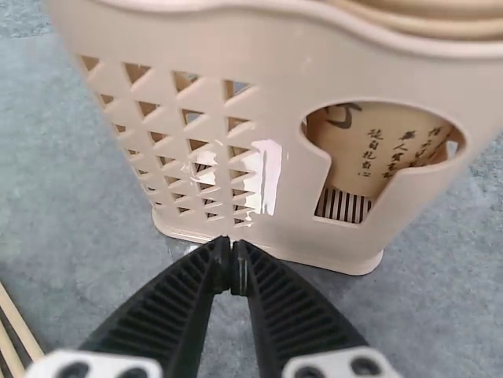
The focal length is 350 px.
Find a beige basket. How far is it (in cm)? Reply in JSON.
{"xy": [222, 157], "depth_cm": 13.9}
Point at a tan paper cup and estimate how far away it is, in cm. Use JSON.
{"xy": [372, 139], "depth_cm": 11.7}
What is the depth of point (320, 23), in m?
0.082
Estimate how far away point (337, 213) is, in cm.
16.3
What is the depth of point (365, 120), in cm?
11.2
